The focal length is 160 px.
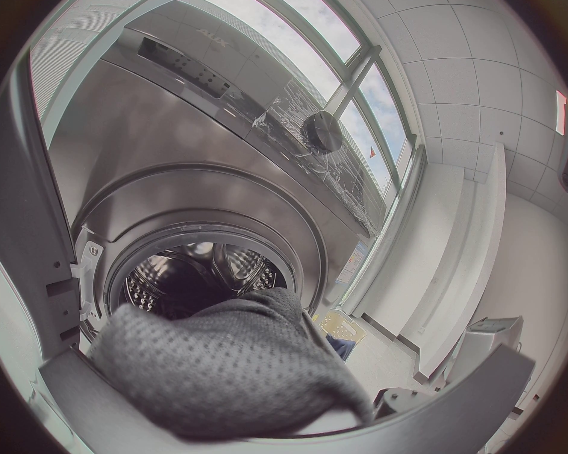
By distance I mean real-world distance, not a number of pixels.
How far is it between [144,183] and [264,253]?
0.170 metres

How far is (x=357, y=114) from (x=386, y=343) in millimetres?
2720

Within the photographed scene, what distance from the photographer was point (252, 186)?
0.181 m

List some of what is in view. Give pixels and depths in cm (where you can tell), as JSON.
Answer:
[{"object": "garment", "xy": [236, 367]}, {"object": "drum", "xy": [188, 278], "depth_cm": 45.1}]

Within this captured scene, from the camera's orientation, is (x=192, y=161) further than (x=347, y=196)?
No

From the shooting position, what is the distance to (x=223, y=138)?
14.0 cm

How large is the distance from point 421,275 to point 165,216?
96.39 inches

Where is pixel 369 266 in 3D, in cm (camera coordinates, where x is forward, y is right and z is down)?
(182.6, 110.9, 51.7)

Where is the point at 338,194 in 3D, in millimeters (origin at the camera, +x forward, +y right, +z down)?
(241, 89, -52)

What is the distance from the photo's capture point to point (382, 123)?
1397mm

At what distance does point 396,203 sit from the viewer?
6.336 ft

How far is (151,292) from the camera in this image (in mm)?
371

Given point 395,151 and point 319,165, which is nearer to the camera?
point 319,165

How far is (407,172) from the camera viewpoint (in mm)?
1912

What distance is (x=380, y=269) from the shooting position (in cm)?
188.5

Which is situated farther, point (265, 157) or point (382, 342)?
point (382, 342)

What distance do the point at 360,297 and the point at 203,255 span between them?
6.739 feet

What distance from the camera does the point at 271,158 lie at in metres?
0.172
